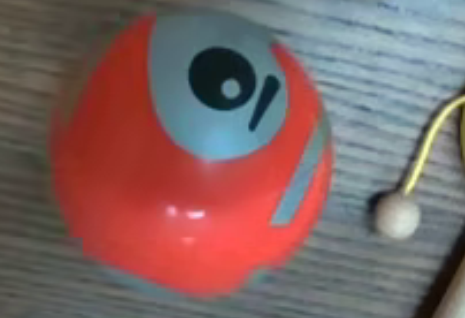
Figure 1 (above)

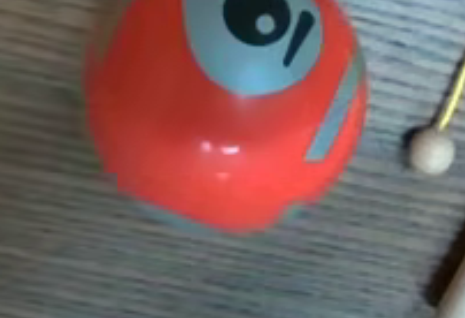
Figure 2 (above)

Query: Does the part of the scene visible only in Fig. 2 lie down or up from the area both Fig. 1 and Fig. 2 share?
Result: down
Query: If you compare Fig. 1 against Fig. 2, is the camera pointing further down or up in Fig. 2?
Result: down
